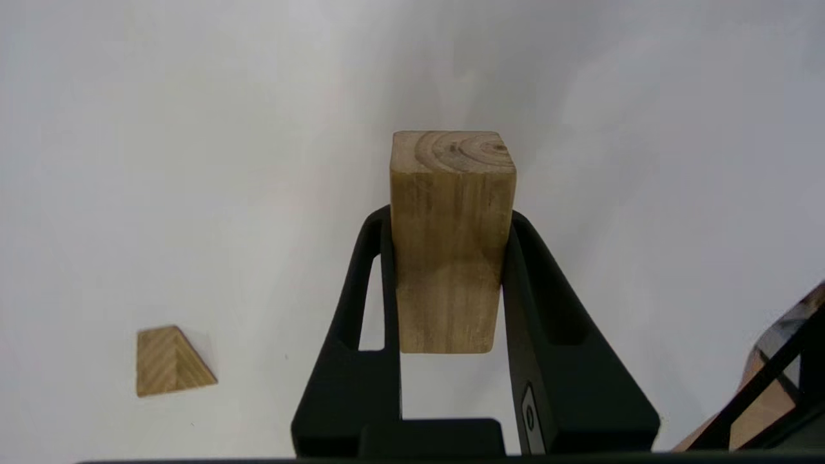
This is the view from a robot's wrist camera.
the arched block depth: 10.1 cm.
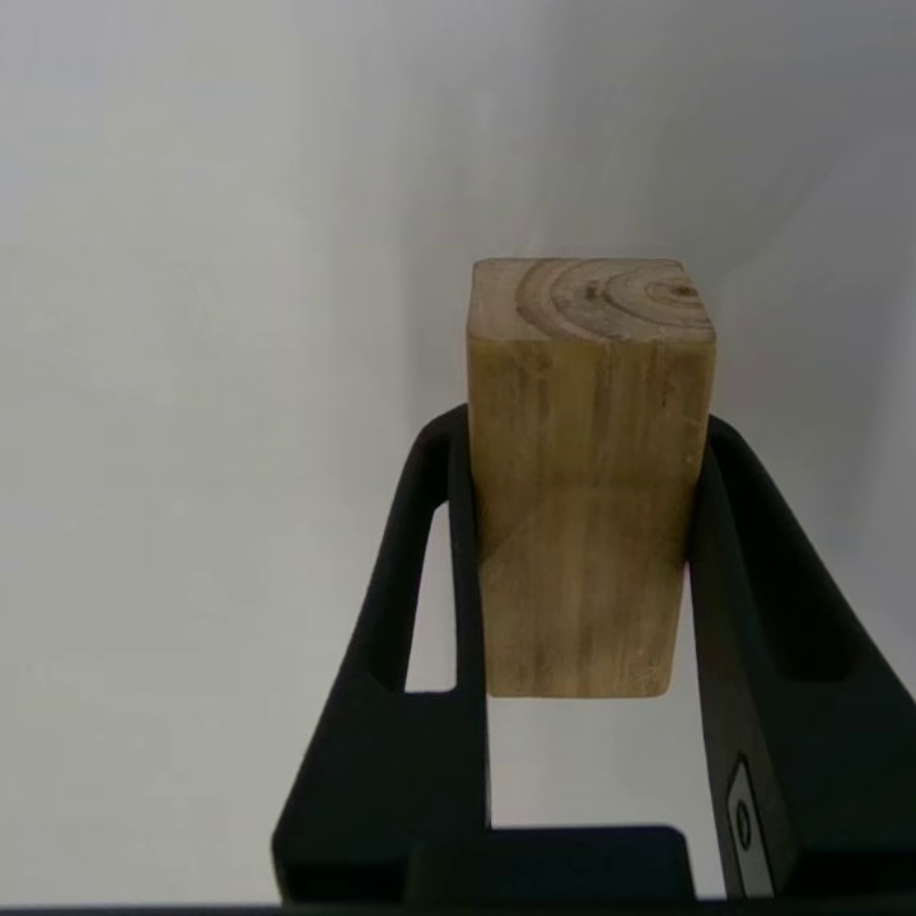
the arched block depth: 10.1 cm.
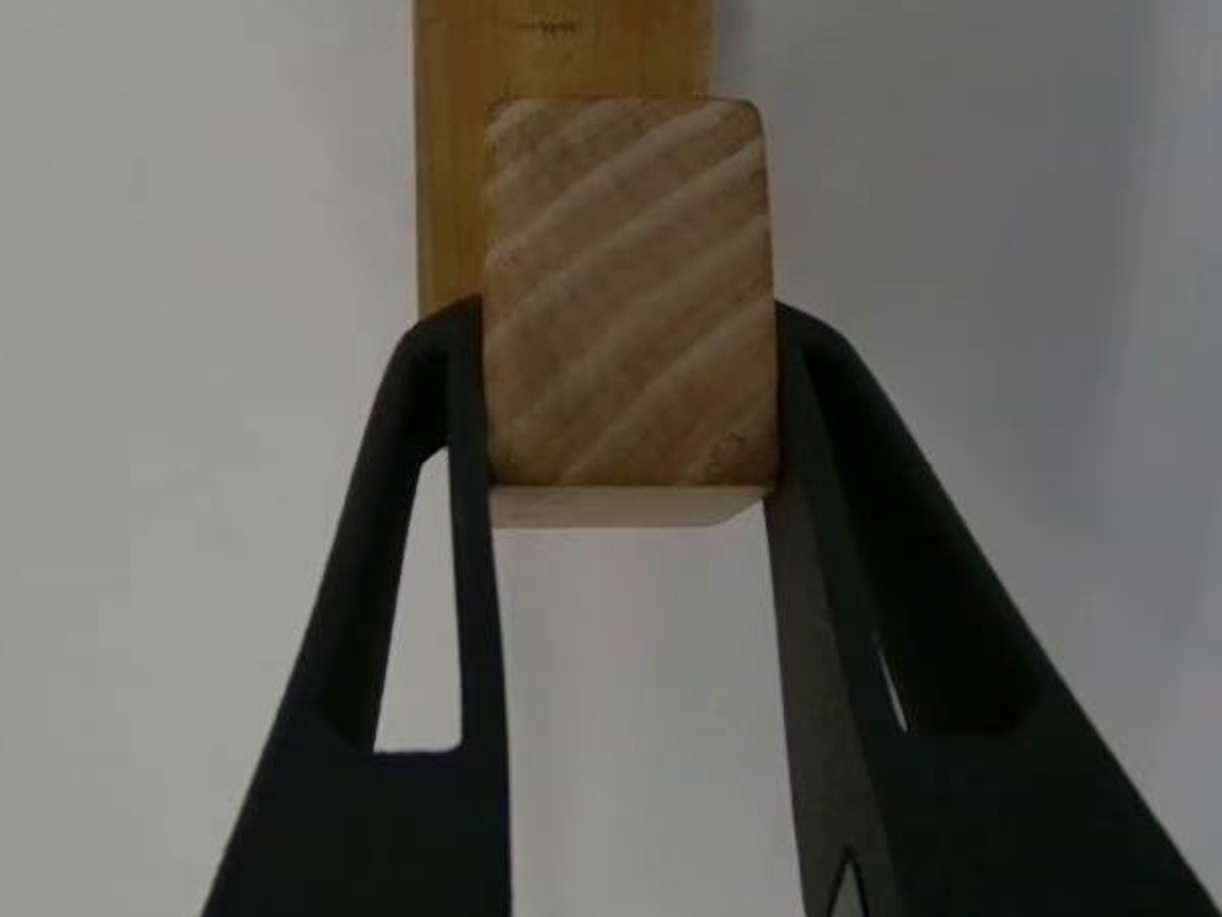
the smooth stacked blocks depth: 12.7 cm.
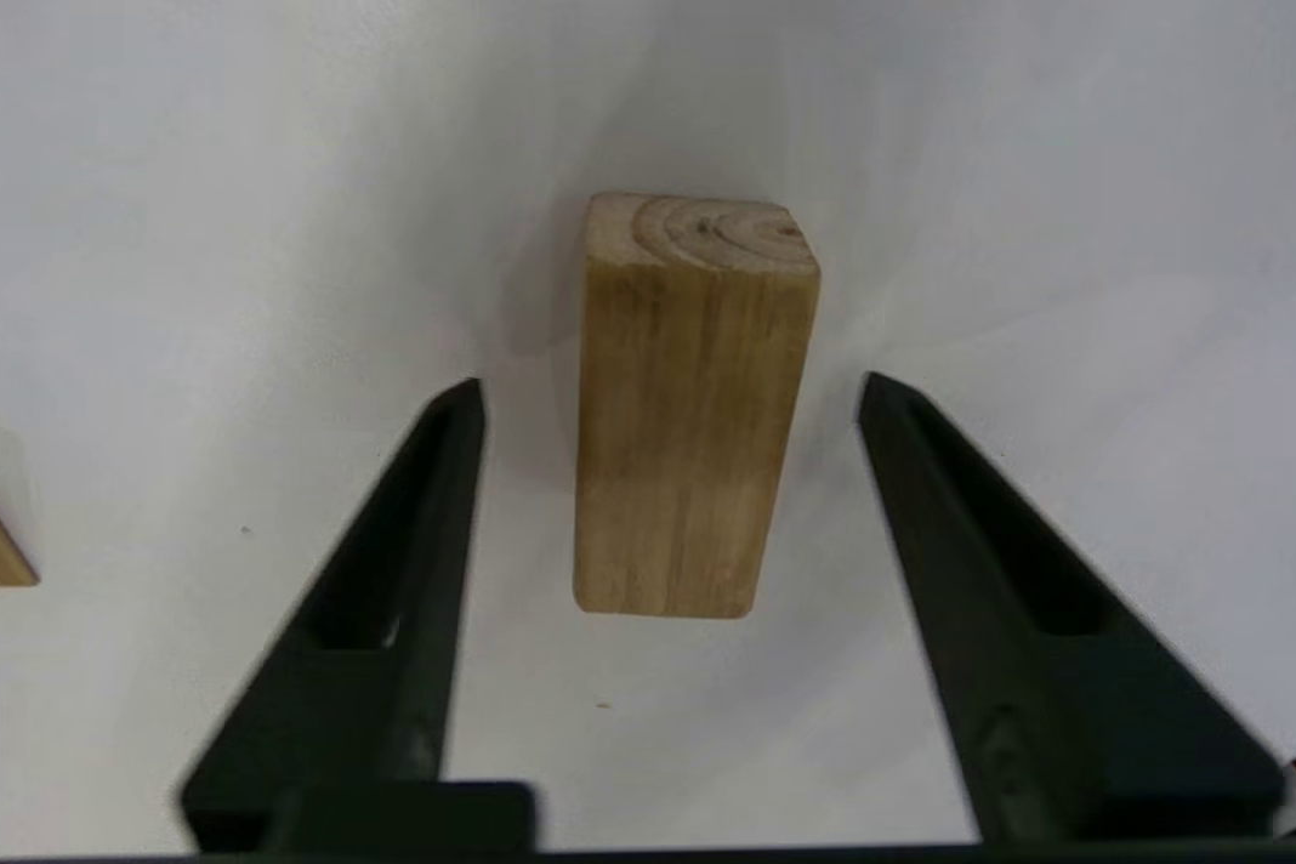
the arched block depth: 10.4 cm.
